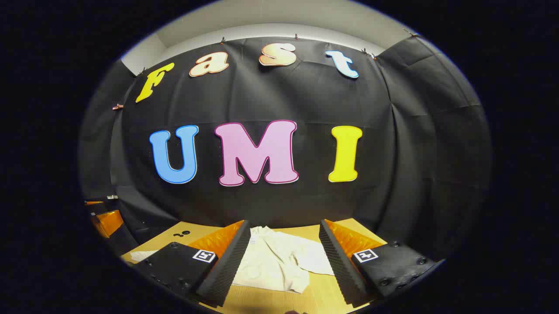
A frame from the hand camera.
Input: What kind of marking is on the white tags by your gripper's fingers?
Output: Black-and-white square marker patterns
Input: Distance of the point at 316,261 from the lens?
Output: That's 35.2 centimeters.
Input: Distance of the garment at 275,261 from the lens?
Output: 37.0 centimeters.
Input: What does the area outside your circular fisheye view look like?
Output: Completely black
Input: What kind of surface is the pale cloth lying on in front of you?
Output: A light wood-coloured tabletop
